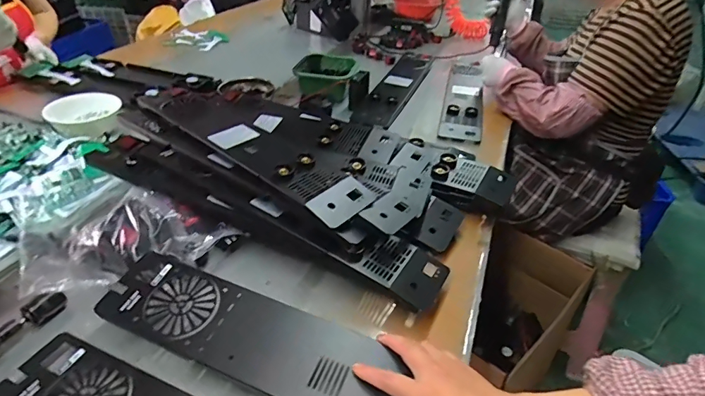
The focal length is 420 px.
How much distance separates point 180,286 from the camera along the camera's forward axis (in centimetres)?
51.2

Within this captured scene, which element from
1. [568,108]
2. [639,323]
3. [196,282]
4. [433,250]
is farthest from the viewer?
[639,323]

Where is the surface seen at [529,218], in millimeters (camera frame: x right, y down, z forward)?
(438, 52, 1050)

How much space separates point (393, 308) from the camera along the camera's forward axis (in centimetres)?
58.3

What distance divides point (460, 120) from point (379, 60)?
0.51 meters

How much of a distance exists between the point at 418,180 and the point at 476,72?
65.5cm

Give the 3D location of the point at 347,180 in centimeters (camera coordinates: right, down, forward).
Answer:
(-0.8, -2.5, 61.4)

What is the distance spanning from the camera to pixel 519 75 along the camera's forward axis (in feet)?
3.36

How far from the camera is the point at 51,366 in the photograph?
45.5 cm

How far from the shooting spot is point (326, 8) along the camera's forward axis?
5.062 feet

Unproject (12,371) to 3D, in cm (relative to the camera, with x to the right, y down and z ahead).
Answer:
(-36.1, 18.4, 44.9)

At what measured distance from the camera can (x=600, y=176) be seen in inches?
39.26

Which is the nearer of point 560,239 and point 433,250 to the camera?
point 433,250

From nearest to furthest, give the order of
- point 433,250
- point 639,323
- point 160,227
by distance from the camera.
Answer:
point 160,227, point 433,250, point 639,323

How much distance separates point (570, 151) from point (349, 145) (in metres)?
0.57

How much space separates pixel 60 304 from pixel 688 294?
1999 mm

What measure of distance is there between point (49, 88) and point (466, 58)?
1.17 m

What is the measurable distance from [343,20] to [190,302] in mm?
1333

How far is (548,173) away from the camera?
1.03 metres

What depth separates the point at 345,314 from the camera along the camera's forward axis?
1.918ft

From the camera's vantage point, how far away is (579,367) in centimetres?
128.3

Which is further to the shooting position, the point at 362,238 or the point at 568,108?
the point at 568,108

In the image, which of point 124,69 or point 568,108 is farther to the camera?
point 124,69
